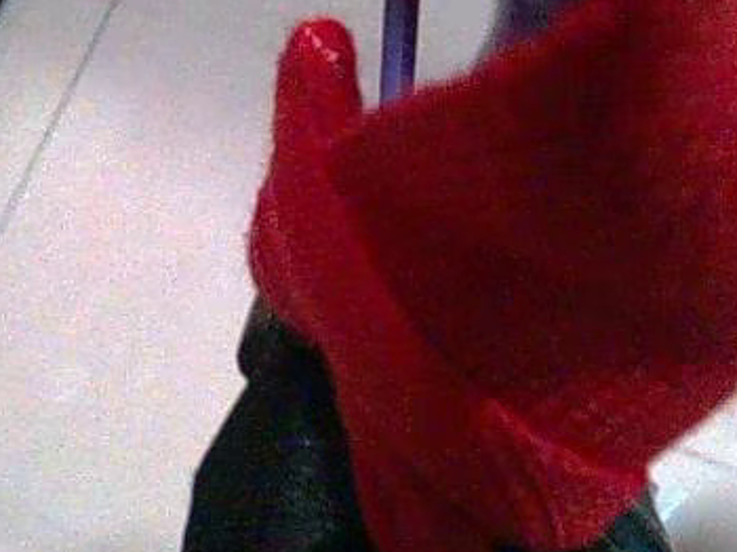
In this photo, of point <116, 3> and point <590, 79>, the more distant one is point <116, 3>.
In camera coordinates, point <26, 222> has a depth of 83.1 cm.
For point <53, 53> versus point <279, 489>, the deeper object is point <53, 53>.
Out of point <11, 475> and point <546, 135>, the one further from the camera is point <11, 475>.
Between point <590, 79> and point <546, 135>, the distance is 0.5 cm.
